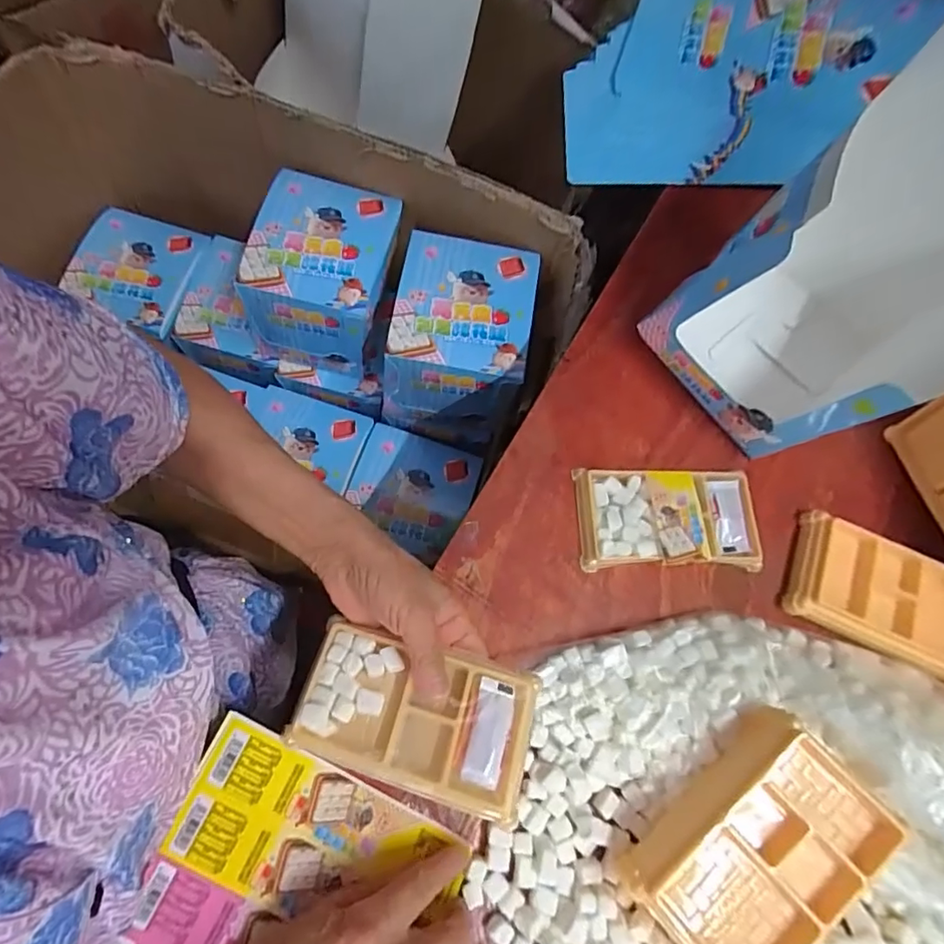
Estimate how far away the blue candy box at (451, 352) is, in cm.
61.1
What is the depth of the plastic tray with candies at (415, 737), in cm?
30.9
